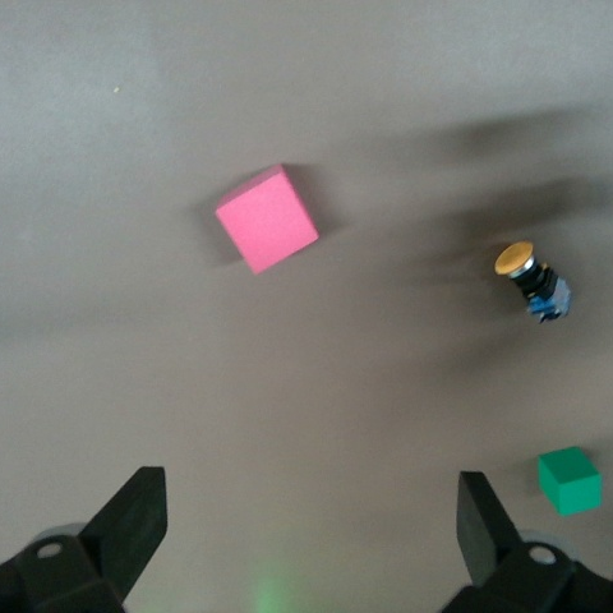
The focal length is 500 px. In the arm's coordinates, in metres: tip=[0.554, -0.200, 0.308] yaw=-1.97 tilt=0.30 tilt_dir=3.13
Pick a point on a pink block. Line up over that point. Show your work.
Pink block: pixel (267, 222)
Spot straight below the gripper: (292, 259)
Error right in the picture ≈ -0.017 m
Error up in the picture ≈ 0.046 m
Picture right, in the arm's axes = (cos(yaw), sin(yaw)) = (cos(-1.97), sin(-1.97)) = (-0.389, -0.921)
Picture up, in the arm's axes = (-sin(yaw), cos(yaw)) = (0.921, -0.389)
Move = error right × picture right + error up × picture up = -0.017 × (-0.389, -0.921) + 0.046 × (0.921, -0.389) = (0.049, -0.002) m
Goal = tip + move = (0.554, -0.200) + (0.049, -0.002) = (0.603, -0.202) m
Distance to move = √(0.049² + (-0.002)²) = 0.049 m
Already lined up (within 0.02 m)? 0.049 ≥ 0.02, so no
